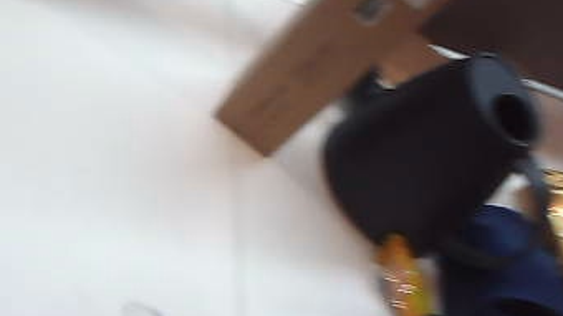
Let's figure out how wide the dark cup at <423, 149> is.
~126 mm.
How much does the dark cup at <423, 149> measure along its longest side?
~192 mm.
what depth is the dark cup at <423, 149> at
~629 mm.
